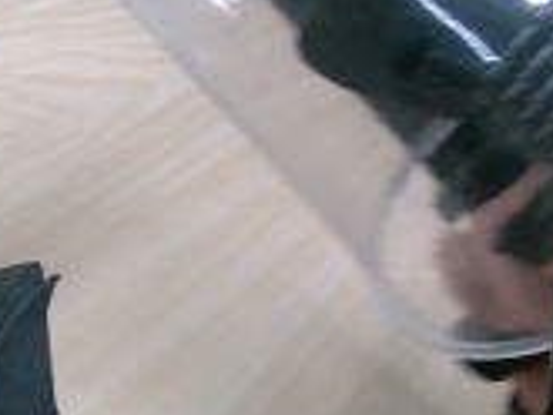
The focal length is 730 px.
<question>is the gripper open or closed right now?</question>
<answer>can't tell from this view</answer>
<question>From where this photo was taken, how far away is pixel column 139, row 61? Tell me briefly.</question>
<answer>I'd estimate 36.0 cm.</answer>
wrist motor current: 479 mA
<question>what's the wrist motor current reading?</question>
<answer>479 mA</answer>
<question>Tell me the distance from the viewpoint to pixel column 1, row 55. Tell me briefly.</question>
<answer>Somewhere near 29.5 cm.</answer>
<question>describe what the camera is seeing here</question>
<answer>A blurry close-up of a light wood-grain surface with a clear, round-rimmed plastic item and dark shiny parts at right, plus a dark piece at the lower left edge.</answer>
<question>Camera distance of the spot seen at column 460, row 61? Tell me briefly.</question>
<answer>Close to 13.3 cm.</answer>
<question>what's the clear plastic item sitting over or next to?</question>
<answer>The clear, round-edged plastic item is above a light wood-grain surface.</answer>
